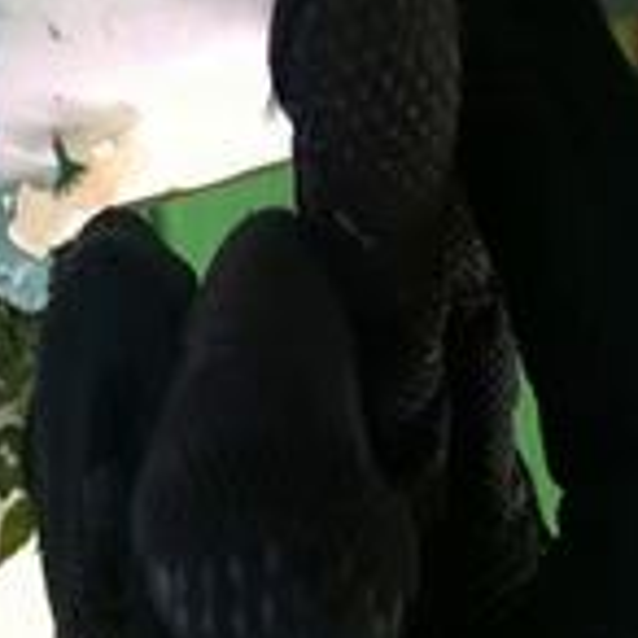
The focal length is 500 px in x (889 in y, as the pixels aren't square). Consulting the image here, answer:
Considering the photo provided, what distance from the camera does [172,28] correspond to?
0.130 metres

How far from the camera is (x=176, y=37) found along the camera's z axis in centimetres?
13.6

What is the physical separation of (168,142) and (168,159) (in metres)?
0.031

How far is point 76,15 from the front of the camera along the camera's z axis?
0.373 feet

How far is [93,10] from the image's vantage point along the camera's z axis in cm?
11.4

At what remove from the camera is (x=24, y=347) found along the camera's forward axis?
261.3 cm

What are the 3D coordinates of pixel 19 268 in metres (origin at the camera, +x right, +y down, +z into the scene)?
(-0.131, -0.013, 0.218)

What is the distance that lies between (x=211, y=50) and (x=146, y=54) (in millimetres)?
19

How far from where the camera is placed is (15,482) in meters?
2.698

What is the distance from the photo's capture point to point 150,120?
0.626 ft

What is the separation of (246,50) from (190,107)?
0.044m

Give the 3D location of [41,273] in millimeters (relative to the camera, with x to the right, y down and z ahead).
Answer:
(-124, -12, 223)

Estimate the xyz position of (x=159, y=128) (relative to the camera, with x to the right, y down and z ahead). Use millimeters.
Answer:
(-66, -44, 204)

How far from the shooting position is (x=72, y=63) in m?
0.135

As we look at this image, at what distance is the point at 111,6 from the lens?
0.115 metres
